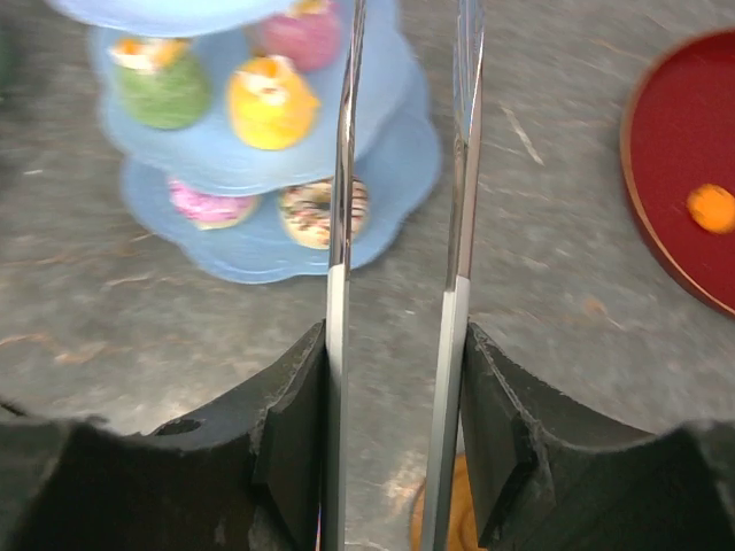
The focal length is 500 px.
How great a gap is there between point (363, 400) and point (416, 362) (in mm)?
50

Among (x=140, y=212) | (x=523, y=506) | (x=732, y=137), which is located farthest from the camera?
(x=732, y=137)

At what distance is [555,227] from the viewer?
0.42m

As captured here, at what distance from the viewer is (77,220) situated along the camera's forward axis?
1.375ft

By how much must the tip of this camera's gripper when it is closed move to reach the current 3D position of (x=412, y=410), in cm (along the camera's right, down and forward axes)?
(2.6, 8.6, 22.8)

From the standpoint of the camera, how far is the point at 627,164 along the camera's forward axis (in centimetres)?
40.4

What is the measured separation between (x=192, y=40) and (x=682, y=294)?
0.42 metres

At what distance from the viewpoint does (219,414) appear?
0.270 feet

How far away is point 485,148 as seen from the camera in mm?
437

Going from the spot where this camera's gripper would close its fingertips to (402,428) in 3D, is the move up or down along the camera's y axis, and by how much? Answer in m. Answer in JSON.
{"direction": "down", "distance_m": 0.099}

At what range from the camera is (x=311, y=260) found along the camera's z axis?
0.40 metres

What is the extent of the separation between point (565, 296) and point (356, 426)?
0.20 metres

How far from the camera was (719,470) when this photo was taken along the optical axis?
0.03 m

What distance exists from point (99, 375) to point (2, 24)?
33.7cm

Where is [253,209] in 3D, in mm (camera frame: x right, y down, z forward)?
(-91, -53, 406)

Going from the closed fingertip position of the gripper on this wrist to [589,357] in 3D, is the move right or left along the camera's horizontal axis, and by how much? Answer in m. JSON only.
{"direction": "right", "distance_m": 0.171}

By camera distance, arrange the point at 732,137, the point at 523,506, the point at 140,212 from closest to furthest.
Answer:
the point at 523,506, the point at 140,212, the point at 732,137

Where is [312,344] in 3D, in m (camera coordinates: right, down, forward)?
(-0.013, 0.017, 0.122)

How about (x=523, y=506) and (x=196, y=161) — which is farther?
(x=196, y=161)

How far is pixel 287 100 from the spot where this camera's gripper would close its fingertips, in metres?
0.20

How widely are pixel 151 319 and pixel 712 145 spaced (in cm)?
51.4

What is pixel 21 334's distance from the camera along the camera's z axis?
394 millimetres

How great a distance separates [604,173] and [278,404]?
1.410 ft

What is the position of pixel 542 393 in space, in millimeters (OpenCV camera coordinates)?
(32, 22, 89)

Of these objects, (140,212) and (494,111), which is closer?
(140,212)

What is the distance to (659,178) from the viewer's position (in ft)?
1.40
